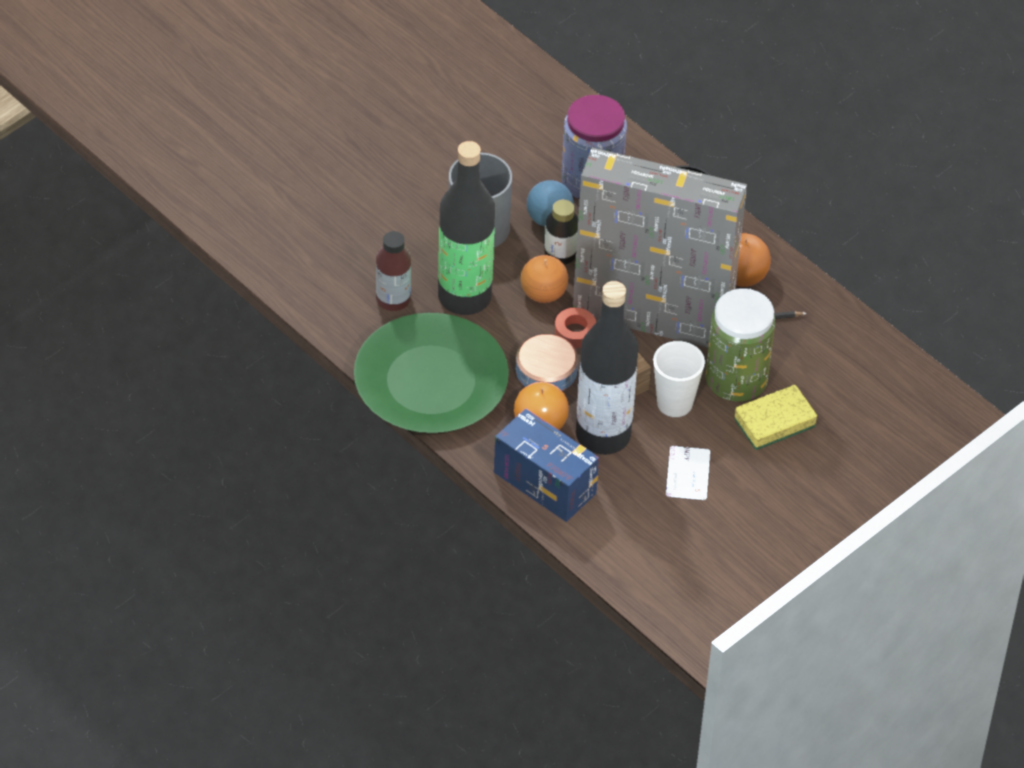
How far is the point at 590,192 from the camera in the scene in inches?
203.23

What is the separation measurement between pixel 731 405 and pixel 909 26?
5.943 feet

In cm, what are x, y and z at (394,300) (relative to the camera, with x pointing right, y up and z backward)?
(-16.4, 11.6, -534.4)

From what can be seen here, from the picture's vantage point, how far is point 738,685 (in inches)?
195.42

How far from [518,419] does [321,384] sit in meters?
1.24

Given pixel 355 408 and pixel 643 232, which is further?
pixel 355 408

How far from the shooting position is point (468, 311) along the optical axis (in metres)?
5.36

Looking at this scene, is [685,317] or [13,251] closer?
[685,317]

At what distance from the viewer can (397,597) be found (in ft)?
19.92

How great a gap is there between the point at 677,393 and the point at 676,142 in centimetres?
156.4

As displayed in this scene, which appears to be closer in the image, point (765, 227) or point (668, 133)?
point (765, 227)

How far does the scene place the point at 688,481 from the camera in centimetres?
518.6

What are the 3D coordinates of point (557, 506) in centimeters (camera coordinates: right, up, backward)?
(6.1, -16.4, -512.6)

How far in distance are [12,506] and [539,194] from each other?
1.21m

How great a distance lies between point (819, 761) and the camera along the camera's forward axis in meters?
5.35

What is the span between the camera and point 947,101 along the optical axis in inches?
267.23

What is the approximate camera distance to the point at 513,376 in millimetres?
5294
